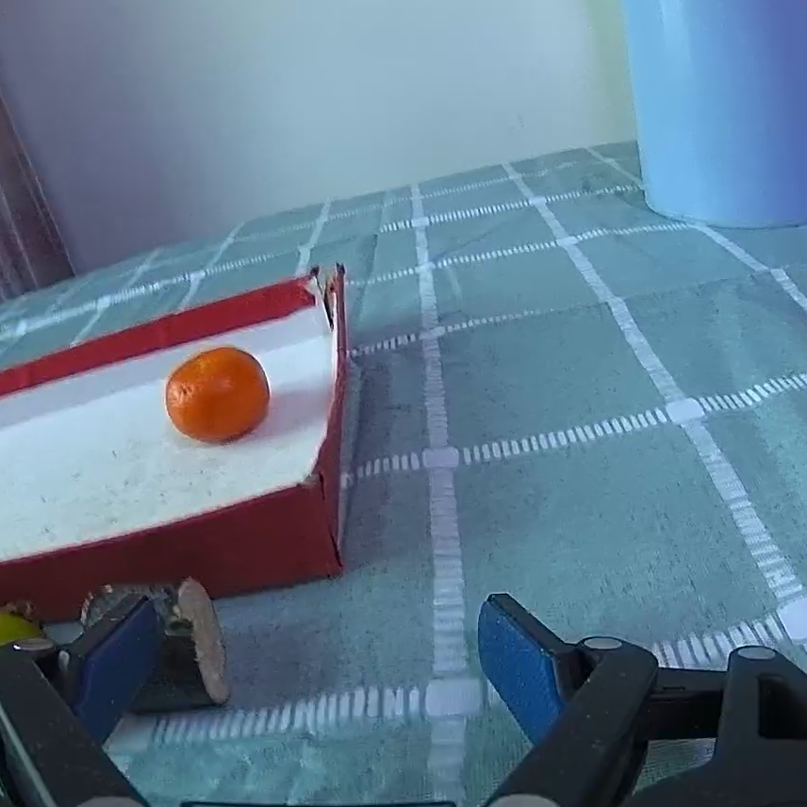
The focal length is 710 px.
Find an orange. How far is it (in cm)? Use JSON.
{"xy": [219, 391], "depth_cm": 28.8}
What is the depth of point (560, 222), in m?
0.436
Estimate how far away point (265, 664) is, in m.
0.189
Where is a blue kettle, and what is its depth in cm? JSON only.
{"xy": [737, 131], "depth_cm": 33.9}
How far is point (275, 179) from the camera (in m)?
1.199
